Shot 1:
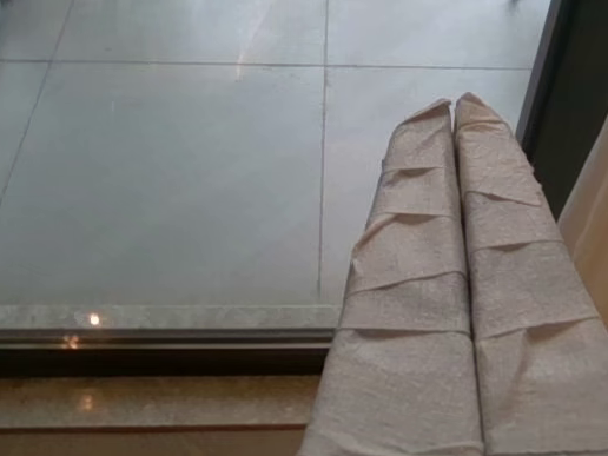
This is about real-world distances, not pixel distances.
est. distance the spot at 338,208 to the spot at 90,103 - 1.8 ft
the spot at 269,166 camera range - 4.8 ft
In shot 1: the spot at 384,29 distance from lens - 5.5 ft
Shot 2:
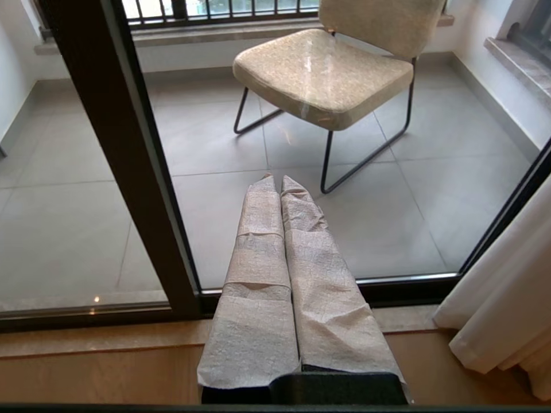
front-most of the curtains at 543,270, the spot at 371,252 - The curtains at 543,270
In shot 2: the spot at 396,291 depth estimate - 4.3 ft
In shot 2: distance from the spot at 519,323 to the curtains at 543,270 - 0.6 ft
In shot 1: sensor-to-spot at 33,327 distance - 4.3 ft
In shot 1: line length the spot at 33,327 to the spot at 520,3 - 4.0 ft
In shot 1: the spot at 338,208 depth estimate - 4.7 ft
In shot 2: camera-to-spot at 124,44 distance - 2.0 ft
